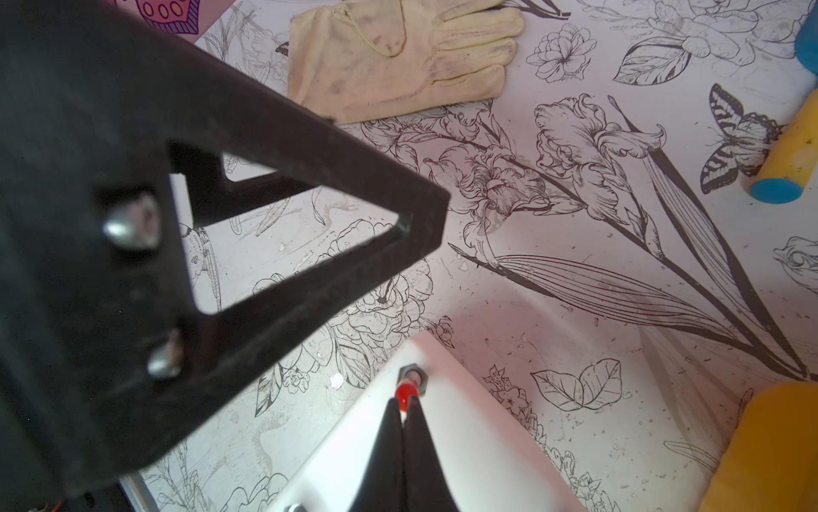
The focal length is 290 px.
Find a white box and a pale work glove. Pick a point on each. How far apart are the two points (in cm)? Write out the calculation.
White box: pixel (478, 443), depth ≈ 12.7 cm
Pale work glove: pixel (398, 58), depth ≈ 29.9 cm
Gap across the image ≈ 26.7 cm
Depth gap = 29.9 − 12.7 = 17.2 cm
Total distance = √(gap across the image² + depth gap²) = √(26.7² + 17.2²) = 31.8 cm
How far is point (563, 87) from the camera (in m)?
0.273
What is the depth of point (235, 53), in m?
0.339
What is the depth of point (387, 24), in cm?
30.7
